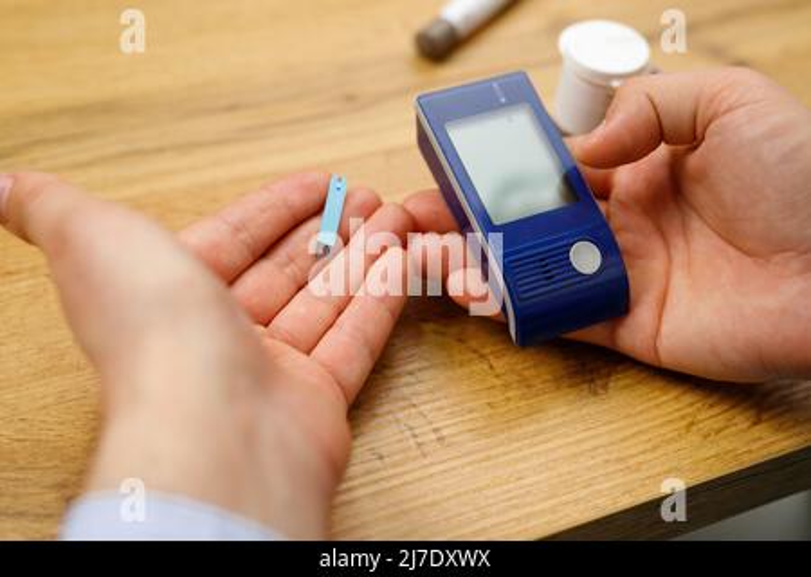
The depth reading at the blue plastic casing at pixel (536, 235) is 46.0 cm.
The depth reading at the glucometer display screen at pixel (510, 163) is 47.7 cm.
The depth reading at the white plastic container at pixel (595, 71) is 51.7 cm.
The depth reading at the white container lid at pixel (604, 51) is 52.6 cm.
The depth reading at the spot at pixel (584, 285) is 45.3 cm.
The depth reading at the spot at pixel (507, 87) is 49.2 cm.
